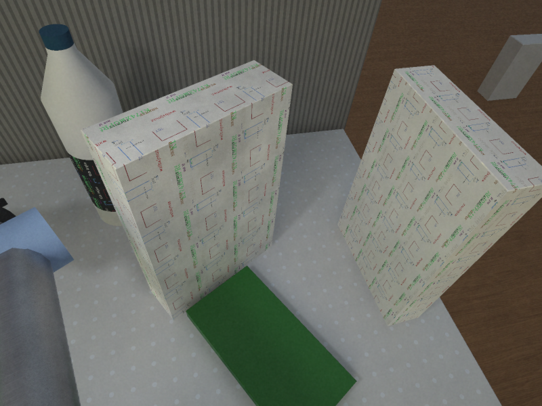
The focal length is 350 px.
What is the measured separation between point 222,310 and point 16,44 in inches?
19.95

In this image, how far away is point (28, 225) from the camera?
0.932ft

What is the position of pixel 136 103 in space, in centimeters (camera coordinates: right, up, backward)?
(-25.1, 18.6, -65.2)

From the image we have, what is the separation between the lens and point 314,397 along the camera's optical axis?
0.434 m

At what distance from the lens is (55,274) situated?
53.6cm

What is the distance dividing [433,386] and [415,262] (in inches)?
7.33

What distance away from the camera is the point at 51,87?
16.20 inches

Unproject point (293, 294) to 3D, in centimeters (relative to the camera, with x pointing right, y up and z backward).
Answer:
(3.5, -14.2, -54.1)

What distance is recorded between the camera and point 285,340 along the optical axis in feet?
1.559

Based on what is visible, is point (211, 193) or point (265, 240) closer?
point (211, 193)

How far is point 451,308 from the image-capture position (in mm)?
1556

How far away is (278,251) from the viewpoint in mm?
589

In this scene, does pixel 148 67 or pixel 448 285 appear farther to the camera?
pixel 148 67

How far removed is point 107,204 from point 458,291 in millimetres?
1593

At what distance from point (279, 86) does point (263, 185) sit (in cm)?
13.4

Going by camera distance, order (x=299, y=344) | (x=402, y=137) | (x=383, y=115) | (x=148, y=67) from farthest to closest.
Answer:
(x=148, y=67) > (x=299, y=344) > (x=383, y=115) > (x=402, y=137)

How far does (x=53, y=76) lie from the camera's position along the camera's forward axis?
405 millimetres
